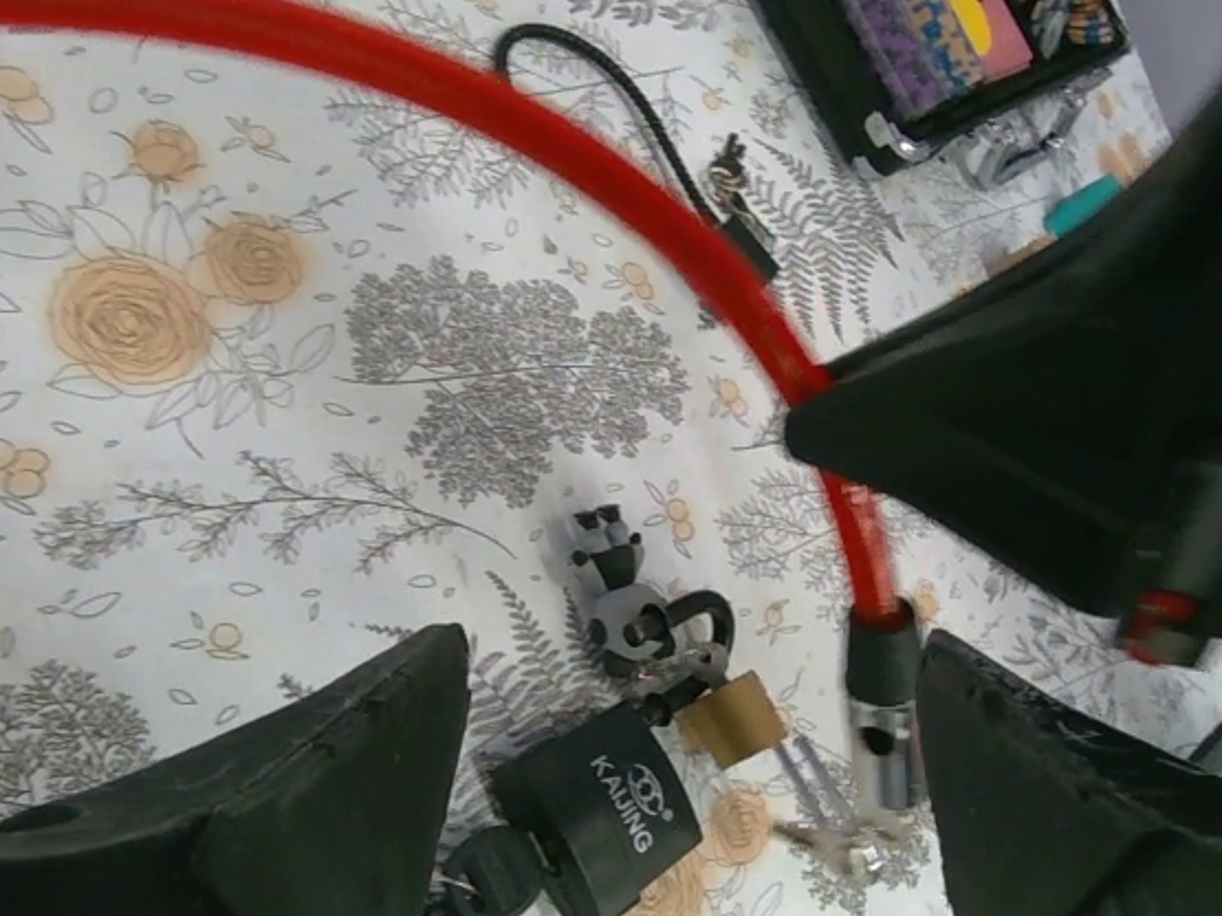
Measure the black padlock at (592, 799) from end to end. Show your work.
Real size ~ 5.3 cm
Edges: (557, 735), (642, 890)
Apparent size = sqrt((642 - 557)**2 + (890 - 735)**2) = 177 px
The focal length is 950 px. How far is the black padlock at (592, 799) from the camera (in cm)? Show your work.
Distance from the camera = focal length * real size / apparent size = 950 * 5.3 / 177 = 28.4 cm
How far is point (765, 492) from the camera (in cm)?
39.1
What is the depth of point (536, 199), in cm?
35.7
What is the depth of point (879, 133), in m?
0.443
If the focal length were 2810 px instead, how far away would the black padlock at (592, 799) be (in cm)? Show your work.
Distance from the camera = focal length * real size / apparent size = 2810 * 5.3 / 177 = 84.1 cm
